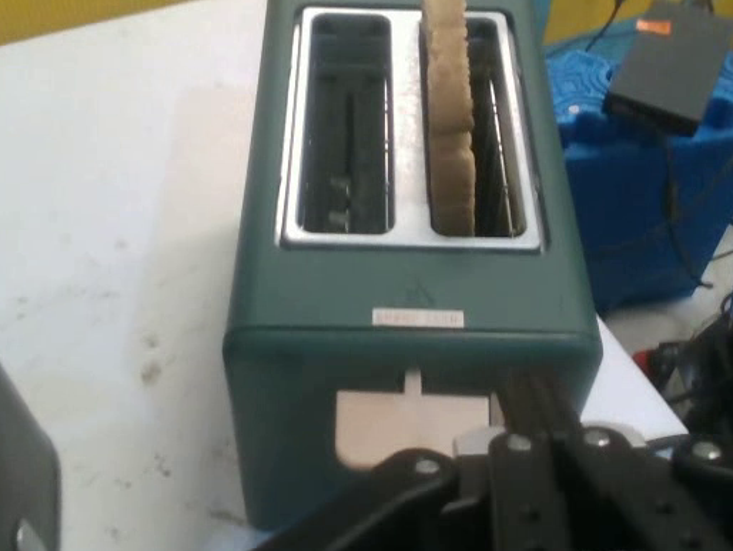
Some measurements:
Prompt: For this image, is the camera closer to point (151, 140) or not, when compared with point (186, 520)? (yes/no)
Response: No.

Prompt: For this image, is the camera closer to point (401, 494) or not, when compared with point (79, 381)? (yes/no)
Response: Yes.

Prompt: For this image, is the camera closer to point (645, 179) or not, when compared with point (44, 122)? (yes/no)
Response: No.

Prompt: If you measured straight from point (686, 187) to point (79, 381) with a ruler, what would you get?
Response: Straight-line distance, point (686, 187) to point (79, 381): 77 cm.

Prompt: How far is point (686, 187) from me, looking through this camera?
Response: Point (686, 187) lies at roughly 100 cm from the camera.

